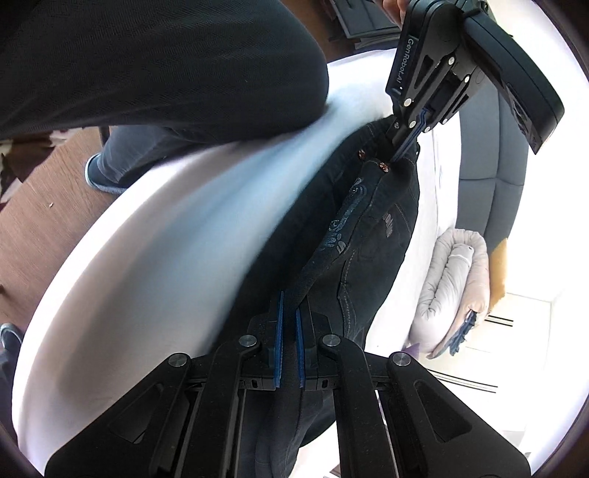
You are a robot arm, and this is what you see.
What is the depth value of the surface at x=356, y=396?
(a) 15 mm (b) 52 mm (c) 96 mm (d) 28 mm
b
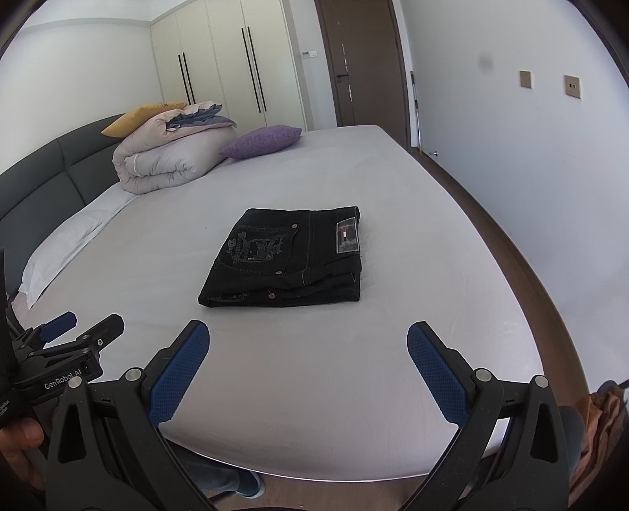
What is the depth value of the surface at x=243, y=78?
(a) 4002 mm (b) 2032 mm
b
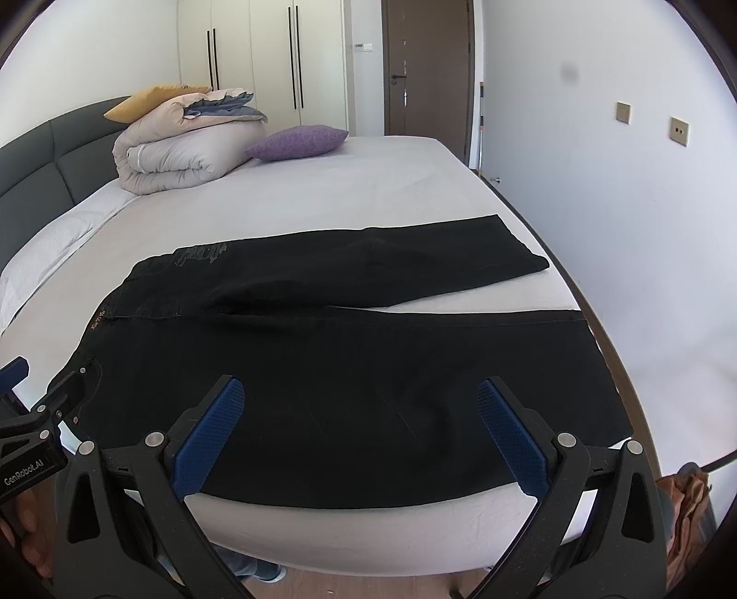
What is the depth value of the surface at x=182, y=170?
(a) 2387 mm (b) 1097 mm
b
